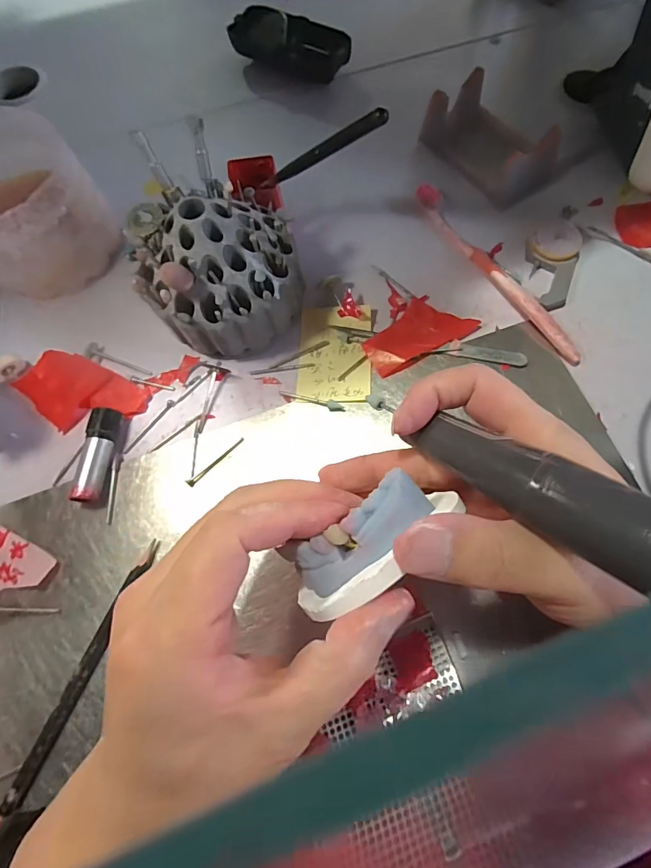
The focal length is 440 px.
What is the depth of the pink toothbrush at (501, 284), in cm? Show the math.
Opposite edges: (417, 189), (578, 365)
True size across the line of sight: about 17.8 cm
Apparent size = sqrt((578 - 417)^2 + (365 - 189)^2) = 239 px
Distance = focal length * true size / apparent size = 440 * 17.8 / 239 = 32.8 cm
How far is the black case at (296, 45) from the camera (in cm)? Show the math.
Opposite edges: (231, 22), (347, 64)
True size across the line of sight: about 11.5 cm
Apparent size = sqrt((347 - 231)^2 + (64 - 22)^2) = 123 px
Distance = focal length * true size / apparent size = 440 * 11.5 / 123 = 41.1 cm
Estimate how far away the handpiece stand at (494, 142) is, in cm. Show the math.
Opposite edges: (436, 90), (545, 182)
True size across the line of sight: about 11.8 cm
Apparent size = sqrt((545 - 436)^2 + (182 - 90)^2) = 143 px
Distance = focal length * true size / apparent size = 440 * 11.8 / 143 = 36.3 cm
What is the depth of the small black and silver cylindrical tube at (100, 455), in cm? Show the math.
Opposite edges: (110, 409), (87, 503)
True size across the line of sight: about 6.1 cm
Apparent size = sqrt((110 - 87)^2 + (503 - 409)^2) = 97 px
Distance = focal length * true size / apparent size = 440 * 6.1 / 97 = 27.7 cm
